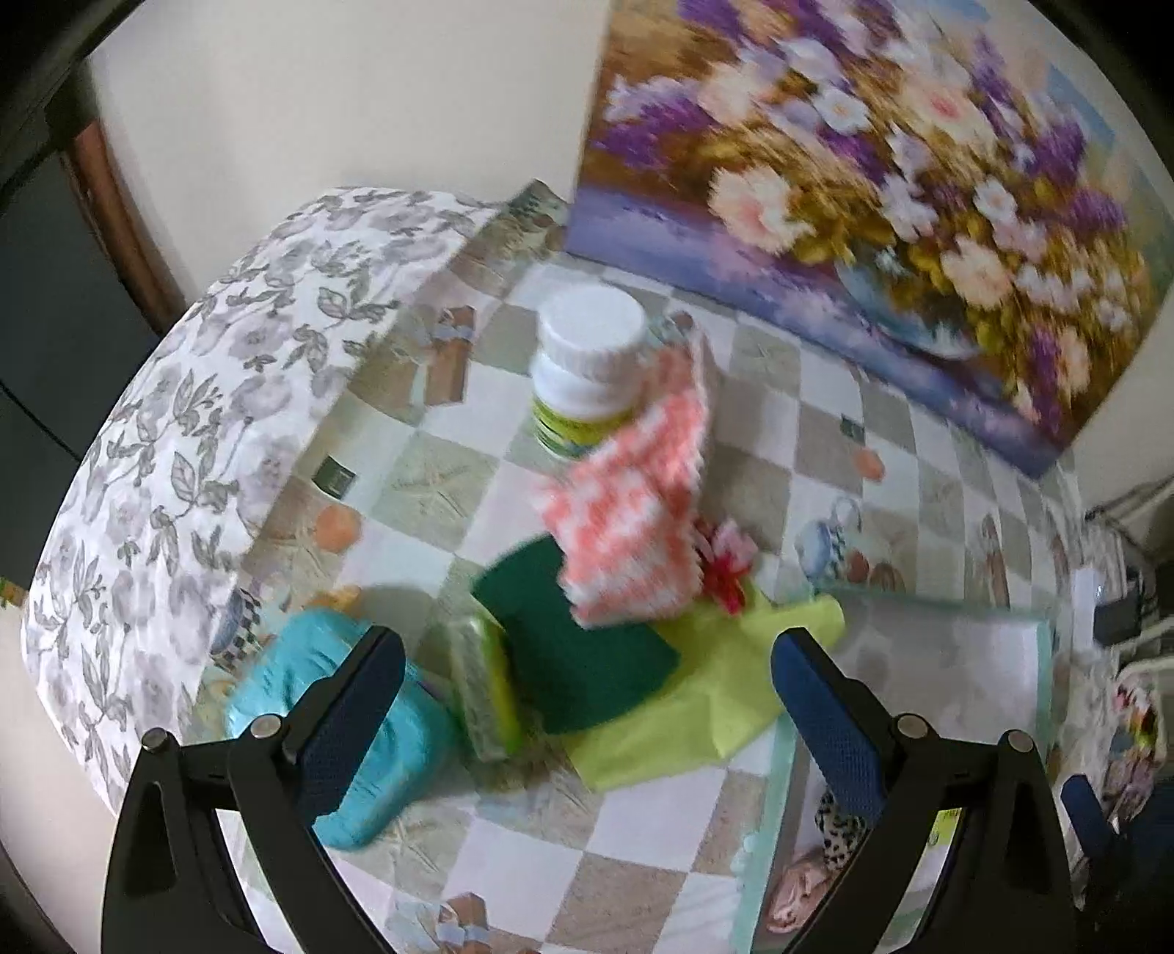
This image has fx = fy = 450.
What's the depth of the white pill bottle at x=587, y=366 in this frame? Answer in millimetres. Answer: 195 mm
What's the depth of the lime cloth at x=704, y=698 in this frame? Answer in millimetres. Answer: 225 mm
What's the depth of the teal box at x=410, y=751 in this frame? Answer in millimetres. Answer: 130 mm
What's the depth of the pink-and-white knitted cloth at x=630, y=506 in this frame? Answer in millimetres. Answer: 196 mm
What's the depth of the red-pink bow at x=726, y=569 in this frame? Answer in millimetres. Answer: 238 mm
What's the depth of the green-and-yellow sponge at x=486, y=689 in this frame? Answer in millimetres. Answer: 178 mm
